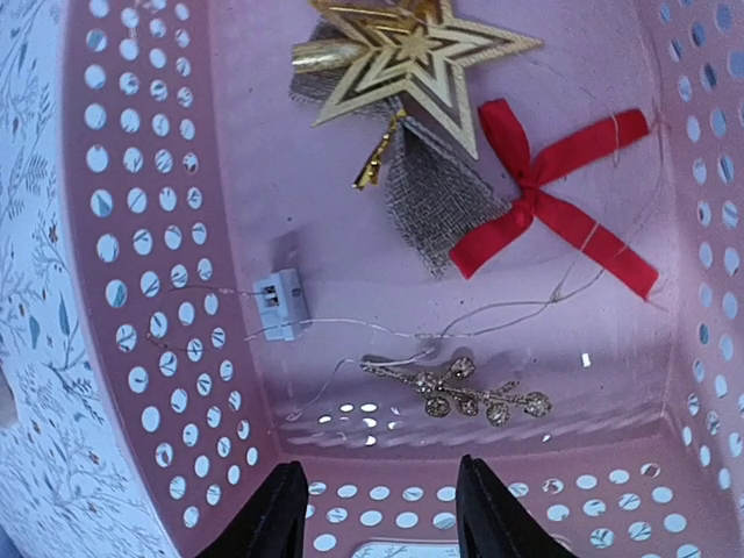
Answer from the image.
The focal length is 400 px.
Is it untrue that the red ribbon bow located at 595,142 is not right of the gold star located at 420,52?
Yes.
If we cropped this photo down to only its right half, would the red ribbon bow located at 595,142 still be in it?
Yes.
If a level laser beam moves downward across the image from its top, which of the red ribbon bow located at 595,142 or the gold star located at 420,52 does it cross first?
The gold star.
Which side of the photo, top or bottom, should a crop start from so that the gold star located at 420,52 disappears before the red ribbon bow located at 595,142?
Top.
